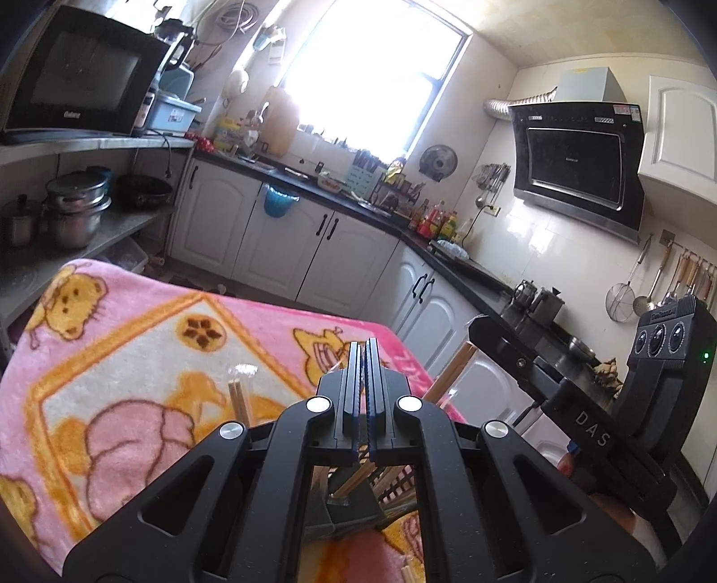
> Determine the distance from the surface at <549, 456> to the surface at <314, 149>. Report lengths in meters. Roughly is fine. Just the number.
2.08
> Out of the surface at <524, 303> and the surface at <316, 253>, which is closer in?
surface at <524, 303>
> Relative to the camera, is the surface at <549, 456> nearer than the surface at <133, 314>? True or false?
False
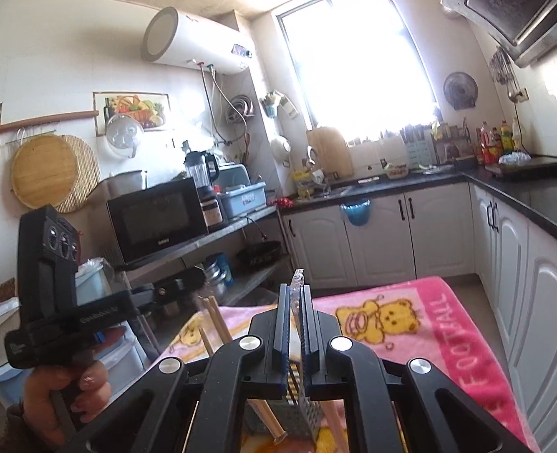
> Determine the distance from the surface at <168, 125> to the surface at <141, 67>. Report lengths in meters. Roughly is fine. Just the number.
0.49
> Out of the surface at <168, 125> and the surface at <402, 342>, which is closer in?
surface at <402, 342>
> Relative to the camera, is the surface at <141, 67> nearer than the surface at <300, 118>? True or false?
True
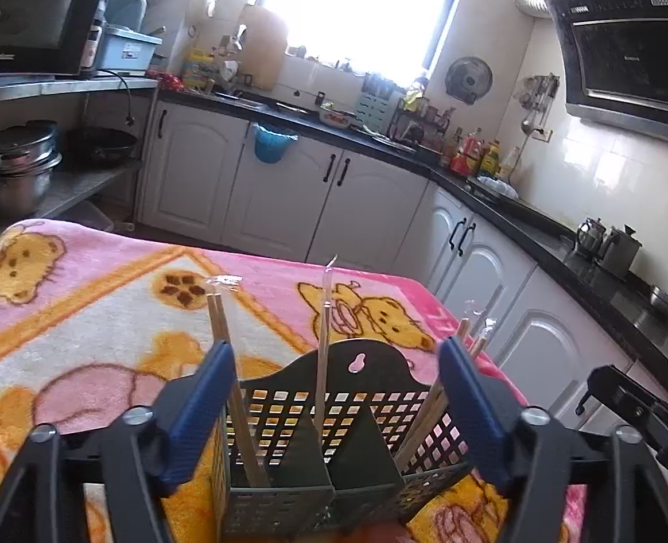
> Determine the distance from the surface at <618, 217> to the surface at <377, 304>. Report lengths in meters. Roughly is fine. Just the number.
1.16
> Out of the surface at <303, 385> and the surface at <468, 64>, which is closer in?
surface at <303, 385>
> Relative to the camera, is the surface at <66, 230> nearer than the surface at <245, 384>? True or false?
False
